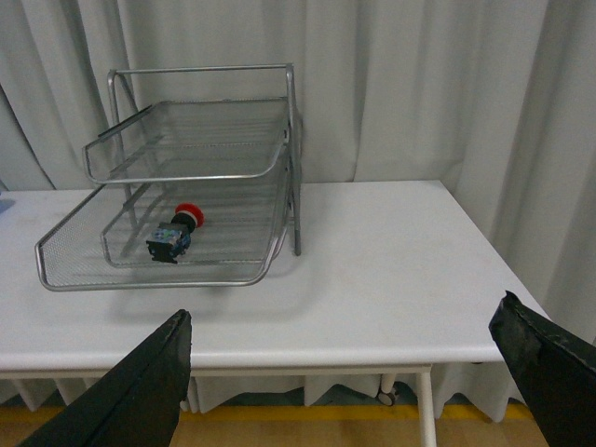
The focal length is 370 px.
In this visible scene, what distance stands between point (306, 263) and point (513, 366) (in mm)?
474

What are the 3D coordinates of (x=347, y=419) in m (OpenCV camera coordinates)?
(0.141, 0.548, 1.055)

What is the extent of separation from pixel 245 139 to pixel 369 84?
244 millimetres

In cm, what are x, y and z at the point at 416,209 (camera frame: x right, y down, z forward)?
(22.5, -3.6, 70.4)

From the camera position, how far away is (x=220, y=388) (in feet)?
3.36

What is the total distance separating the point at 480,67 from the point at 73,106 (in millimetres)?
741

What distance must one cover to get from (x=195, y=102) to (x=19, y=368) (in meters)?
0.45

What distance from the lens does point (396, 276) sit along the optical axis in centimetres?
53.5

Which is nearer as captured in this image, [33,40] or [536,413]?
[536,413]

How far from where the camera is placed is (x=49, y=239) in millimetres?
398

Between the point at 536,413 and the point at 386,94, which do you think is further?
the point at 386,94

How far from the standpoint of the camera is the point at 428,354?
414mm

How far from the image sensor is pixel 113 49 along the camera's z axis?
0.61 metres

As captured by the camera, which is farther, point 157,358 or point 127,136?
point 127,136

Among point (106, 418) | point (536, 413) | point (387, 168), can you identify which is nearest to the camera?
point (106, 418)

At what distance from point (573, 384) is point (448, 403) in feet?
3.93

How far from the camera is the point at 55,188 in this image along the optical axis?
0.81 metres

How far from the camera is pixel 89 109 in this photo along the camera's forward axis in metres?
0.70

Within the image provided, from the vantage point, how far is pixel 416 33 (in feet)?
1.99

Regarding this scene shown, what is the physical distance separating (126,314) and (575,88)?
79.5cm

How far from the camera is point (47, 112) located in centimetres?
70.9

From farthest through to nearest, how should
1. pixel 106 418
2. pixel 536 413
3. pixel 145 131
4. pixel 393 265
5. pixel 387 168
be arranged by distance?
pixel 387 168 > pixel 145 131 > pixel 393 265 > pixel 536 413 > pixel 106 418

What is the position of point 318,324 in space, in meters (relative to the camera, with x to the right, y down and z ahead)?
(0.025, 0.119, 0.458)
